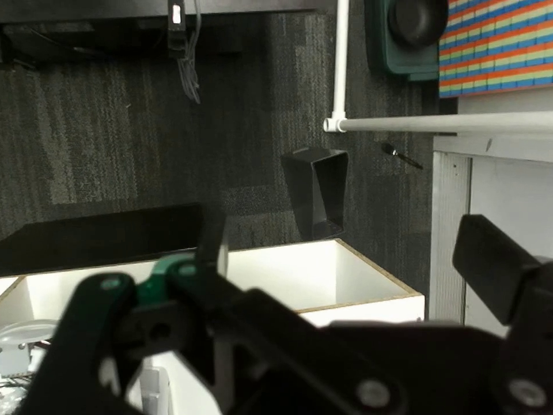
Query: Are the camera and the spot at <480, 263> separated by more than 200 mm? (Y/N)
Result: N
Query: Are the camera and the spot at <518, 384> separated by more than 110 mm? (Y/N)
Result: N
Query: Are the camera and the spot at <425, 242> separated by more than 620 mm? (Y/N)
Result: Y
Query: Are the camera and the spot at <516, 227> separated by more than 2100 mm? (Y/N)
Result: N
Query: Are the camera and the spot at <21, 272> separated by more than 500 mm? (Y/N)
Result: Y
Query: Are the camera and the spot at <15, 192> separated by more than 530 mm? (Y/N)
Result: Y
